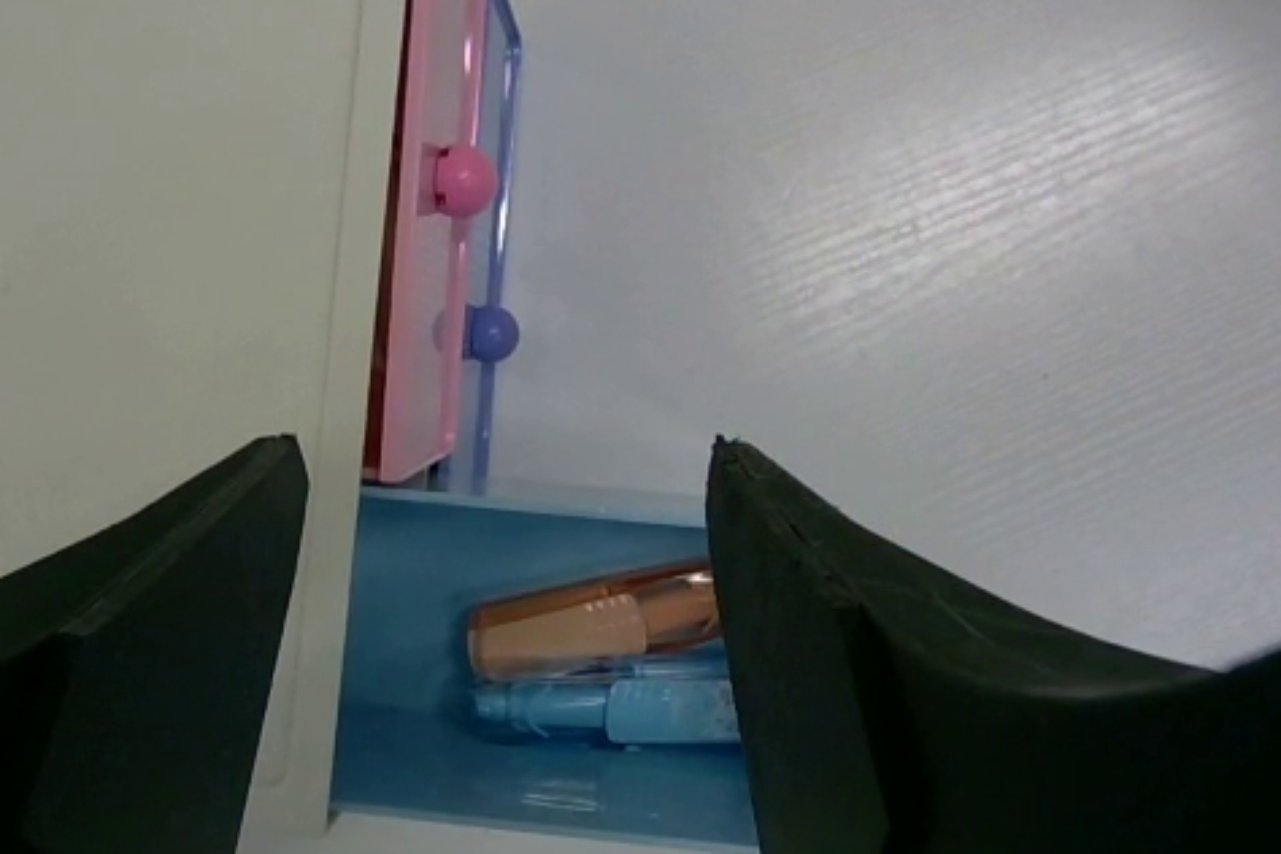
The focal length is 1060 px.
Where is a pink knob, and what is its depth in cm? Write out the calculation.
Pixel: (463, 182)
Endpoints: (464, 144), (464, 217)
Size in the image = 217 - 144 = 73 px
True size ≈ 1.9 cm
Depth = focal length · true size / size in the image = 1060 · 1.9 / 73 = 27.6 cm
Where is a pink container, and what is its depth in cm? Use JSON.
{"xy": [425, 222], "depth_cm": 25.3}
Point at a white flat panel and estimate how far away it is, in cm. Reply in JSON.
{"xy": [20, 222], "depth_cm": 24.6}
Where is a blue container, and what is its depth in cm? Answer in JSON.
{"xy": [412, 763], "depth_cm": 26.4}
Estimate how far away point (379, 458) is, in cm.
23.7
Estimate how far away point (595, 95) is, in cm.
39.1
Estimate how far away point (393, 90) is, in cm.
23.7
